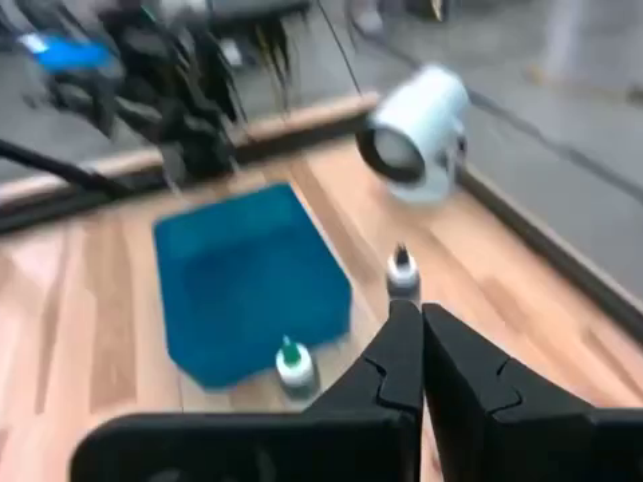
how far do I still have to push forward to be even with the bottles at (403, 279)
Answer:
0.286 m
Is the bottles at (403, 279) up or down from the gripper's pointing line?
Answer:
down
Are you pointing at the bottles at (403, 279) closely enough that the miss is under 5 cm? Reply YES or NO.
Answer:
NO
